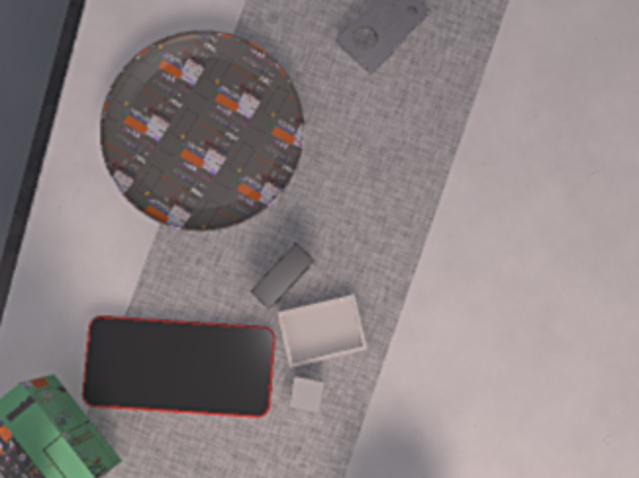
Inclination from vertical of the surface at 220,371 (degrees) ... 90
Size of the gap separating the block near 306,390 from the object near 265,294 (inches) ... 2.3
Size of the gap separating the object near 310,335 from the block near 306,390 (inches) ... 0.3
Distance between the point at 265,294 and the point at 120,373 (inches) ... 5.5
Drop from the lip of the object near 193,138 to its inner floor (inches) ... 0.4
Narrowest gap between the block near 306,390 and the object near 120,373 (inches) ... 0.6
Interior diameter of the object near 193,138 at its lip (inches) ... 6.8
